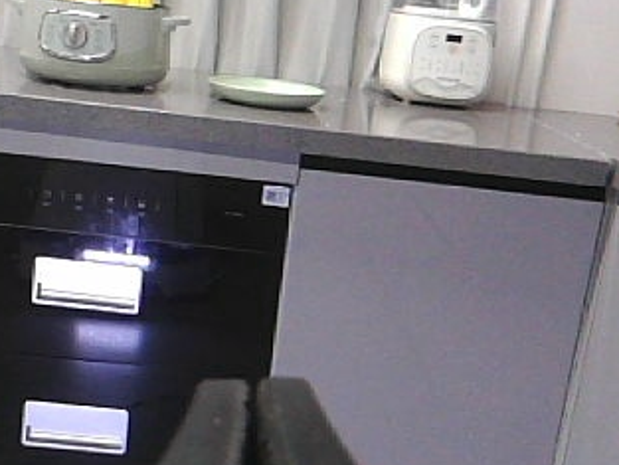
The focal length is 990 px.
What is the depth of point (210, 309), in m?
1.517
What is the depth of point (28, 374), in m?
1.540
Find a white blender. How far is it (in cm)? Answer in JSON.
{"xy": [440, 30], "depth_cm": 181.8}
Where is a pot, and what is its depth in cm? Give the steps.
Location: (74, 40)
Opposite edges: (20, 34), (168, 51)
Apparent size = sqrt((168 - 20)**2 + (51 - 34)**2) = 149 px
Actual size ~ 23.0 cm
Depth = focal length * actual size / apparent size = 990 * 23.0 / 149 = 152.8 cm
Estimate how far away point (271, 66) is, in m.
2.031
